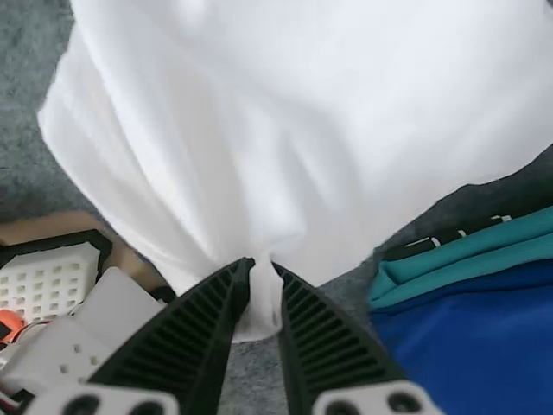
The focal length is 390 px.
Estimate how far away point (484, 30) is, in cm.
17.3
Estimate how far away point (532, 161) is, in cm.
20.6
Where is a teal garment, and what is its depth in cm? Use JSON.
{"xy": [519, 241], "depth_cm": 19.6}
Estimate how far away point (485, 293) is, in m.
0.20
